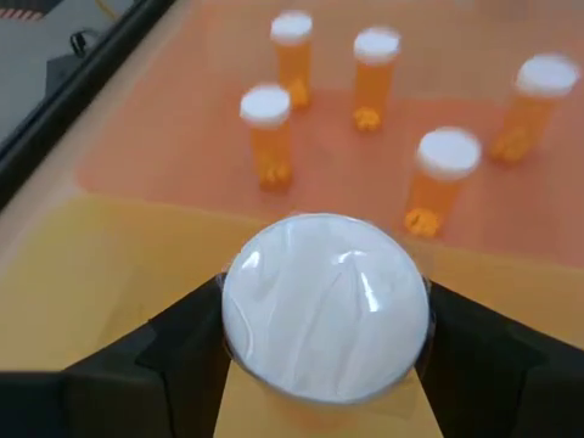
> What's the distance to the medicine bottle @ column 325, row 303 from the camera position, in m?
The camera is 0.086 m from the medicine bottle @ column 325, row 303.
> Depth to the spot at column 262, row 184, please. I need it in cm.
Around 25.3 cm.
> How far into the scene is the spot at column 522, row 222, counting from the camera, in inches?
That's 8.9 in.
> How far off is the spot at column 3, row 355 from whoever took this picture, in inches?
That's 7.6 in.
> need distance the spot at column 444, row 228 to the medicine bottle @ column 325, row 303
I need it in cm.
It comes to 16.4 cm.
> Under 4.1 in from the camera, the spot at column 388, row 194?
No
